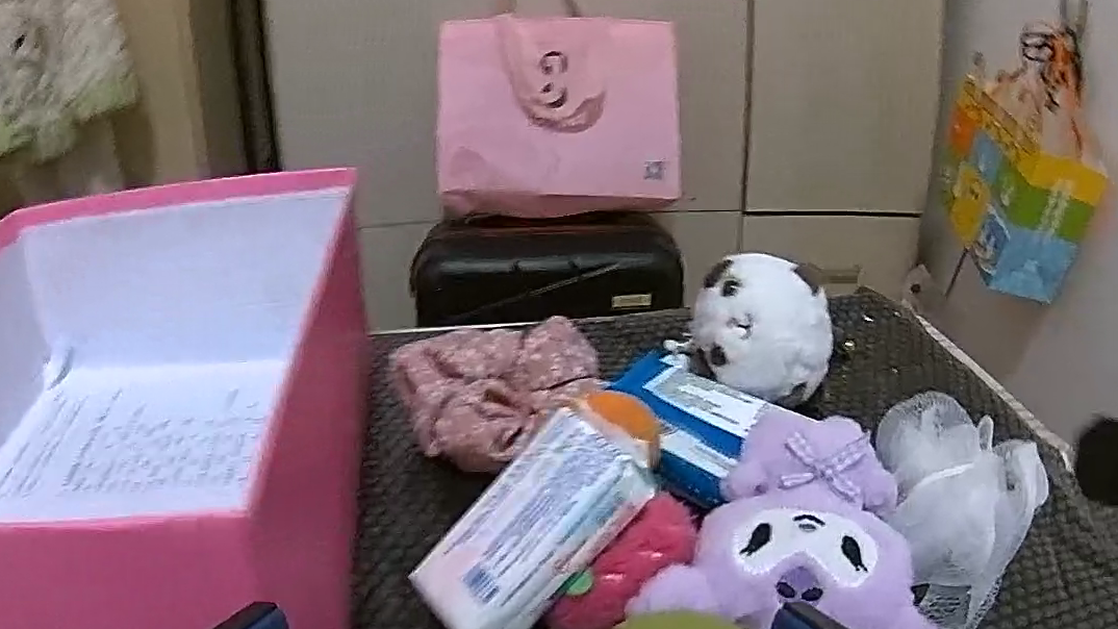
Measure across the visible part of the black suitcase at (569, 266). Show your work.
Actual size ≈ 34.7 cm
Edge pixels: (410, 274), (681, 261)
Apparent size = √((681 − 410)² + (274 − 261)²) = 271 px
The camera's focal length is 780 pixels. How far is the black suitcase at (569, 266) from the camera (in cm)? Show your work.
Distance from the camera = focal length × actual size / apparent size = 780 × 34.7 / 271 = 99.9 cm
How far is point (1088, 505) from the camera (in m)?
0.311
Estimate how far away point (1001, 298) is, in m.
0.975
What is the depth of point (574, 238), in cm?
98.5
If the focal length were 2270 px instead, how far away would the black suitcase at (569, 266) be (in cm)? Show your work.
Distance from the camera = focal length × actual size / apparent size = 2270 × 34.7 / 271 = 290.7 cm
